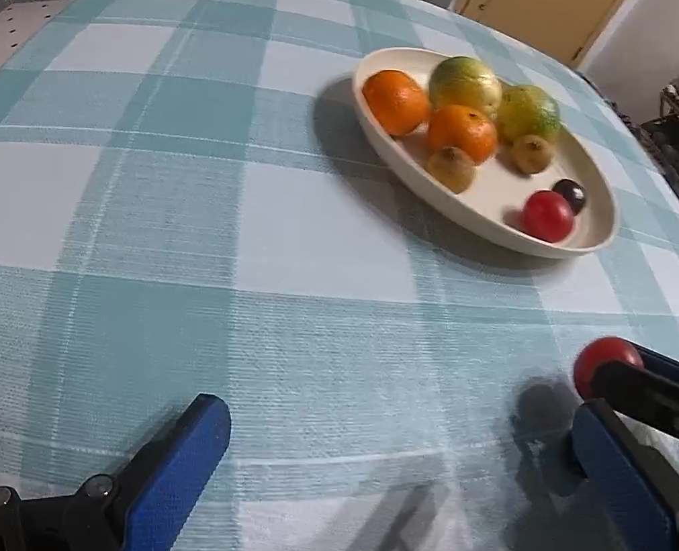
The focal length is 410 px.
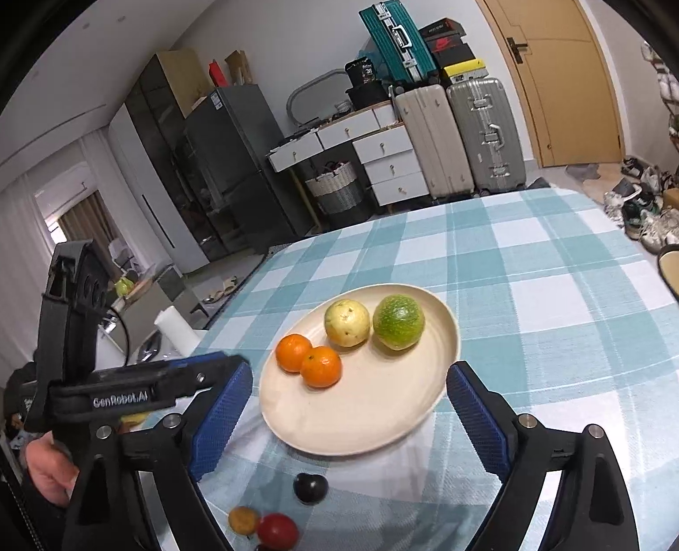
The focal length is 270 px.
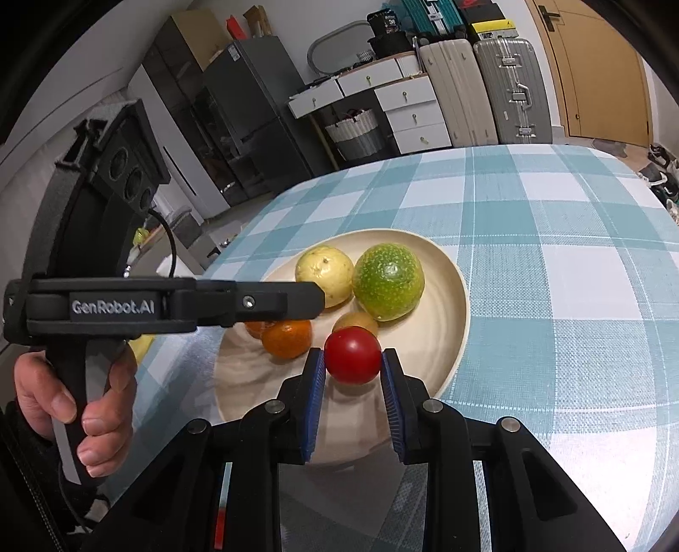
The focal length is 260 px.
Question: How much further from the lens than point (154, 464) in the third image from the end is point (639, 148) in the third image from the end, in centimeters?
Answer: 35.9

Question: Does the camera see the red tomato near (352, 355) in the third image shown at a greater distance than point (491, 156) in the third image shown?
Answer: nope

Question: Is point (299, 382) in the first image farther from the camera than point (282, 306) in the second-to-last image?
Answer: nope

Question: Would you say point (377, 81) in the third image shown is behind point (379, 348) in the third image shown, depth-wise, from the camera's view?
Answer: yep

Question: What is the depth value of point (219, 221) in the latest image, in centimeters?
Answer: 266.9

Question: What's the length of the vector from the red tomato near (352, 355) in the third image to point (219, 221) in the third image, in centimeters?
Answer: 310.4

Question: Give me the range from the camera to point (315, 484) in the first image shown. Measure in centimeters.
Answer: 11.9

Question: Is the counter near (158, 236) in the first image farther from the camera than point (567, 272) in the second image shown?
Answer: nope

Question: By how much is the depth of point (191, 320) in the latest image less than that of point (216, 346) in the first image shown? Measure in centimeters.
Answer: 5.9

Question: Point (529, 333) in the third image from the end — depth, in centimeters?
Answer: 18.2

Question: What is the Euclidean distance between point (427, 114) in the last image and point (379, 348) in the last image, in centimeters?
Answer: 158.5

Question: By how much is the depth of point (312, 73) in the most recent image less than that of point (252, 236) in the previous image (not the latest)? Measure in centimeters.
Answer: 72.7

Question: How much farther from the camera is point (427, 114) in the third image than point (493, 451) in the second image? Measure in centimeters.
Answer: 114.7

